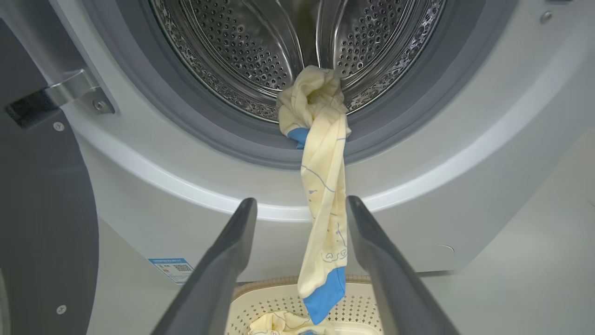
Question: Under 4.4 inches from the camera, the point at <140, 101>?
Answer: no

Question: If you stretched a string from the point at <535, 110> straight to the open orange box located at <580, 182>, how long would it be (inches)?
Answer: I can't answer that: there isn't an open orange box in the photo.

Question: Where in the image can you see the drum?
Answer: <260, 51>

